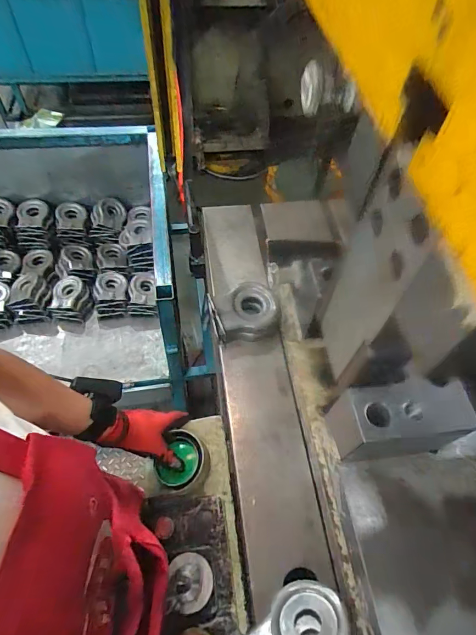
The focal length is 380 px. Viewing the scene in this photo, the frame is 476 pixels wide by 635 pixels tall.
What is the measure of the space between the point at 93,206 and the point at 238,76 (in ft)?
4.358

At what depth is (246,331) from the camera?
26.53 inches

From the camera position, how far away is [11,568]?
0.720ft

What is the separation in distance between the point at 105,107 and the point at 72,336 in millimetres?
1782

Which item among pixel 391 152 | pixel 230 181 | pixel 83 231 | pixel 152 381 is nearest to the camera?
pixel 391 152

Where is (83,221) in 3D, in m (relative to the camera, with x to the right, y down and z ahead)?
(-0.480, -0.298, 1.193)

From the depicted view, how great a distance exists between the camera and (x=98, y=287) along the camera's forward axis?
1129 millimetres

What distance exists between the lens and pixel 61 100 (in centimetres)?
229.8

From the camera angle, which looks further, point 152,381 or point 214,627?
point 152,381

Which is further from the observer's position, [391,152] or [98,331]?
[98,331]

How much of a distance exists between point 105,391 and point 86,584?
31.1cm

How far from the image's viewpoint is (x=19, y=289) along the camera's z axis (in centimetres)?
109.5

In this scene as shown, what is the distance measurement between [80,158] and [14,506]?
3.561 ft

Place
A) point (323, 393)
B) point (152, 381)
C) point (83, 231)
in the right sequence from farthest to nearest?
point (83, 231), point (152, 381), point (323, 393)

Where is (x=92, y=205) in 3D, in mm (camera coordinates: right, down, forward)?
(-456, -351, 1207)

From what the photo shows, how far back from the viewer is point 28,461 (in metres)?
0.242

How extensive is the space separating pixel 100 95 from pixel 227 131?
79.7 cm

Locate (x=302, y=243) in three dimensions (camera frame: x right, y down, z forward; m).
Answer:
(0.138, -0.159, 0.824)

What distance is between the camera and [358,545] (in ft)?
1.432

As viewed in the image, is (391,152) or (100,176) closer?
(391,152)

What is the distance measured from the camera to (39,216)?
1.155 m

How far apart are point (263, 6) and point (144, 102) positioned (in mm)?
840

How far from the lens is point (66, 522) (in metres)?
0.259
